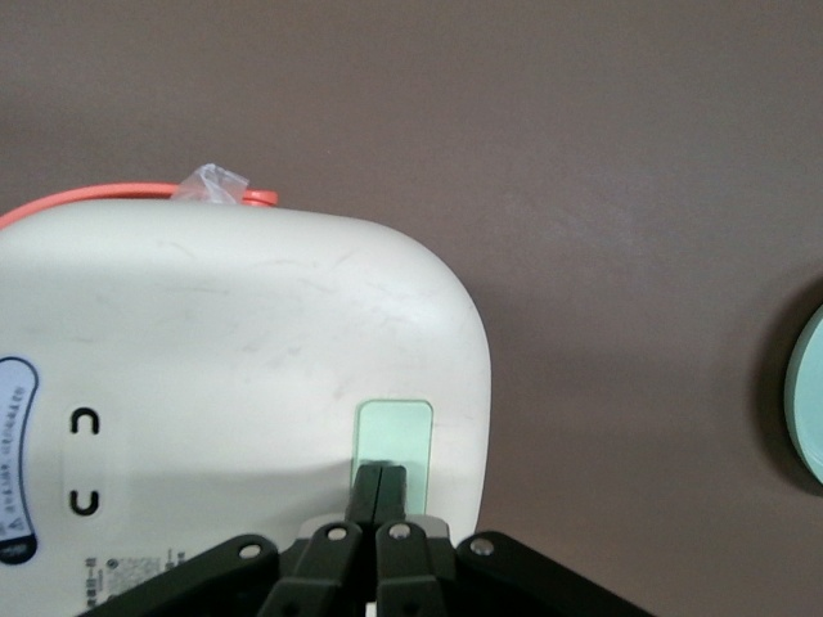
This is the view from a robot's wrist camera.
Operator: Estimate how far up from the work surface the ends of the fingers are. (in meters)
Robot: 0.195
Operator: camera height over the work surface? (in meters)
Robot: 0.344
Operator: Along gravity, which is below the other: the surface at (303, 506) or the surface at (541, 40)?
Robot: surface at (541, 40)
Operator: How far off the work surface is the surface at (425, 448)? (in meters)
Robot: 0.185
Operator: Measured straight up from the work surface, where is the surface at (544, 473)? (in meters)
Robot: 0.000
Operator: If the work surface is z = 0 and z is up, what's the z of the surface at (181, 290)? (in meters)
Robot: 0.185
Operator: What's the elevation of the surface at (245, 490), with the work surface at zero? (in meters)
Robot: 0.188
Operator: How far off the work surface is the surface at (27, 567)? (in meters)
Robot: 0.187
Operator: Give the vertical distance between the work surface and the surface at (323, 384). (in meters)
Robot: 0.187
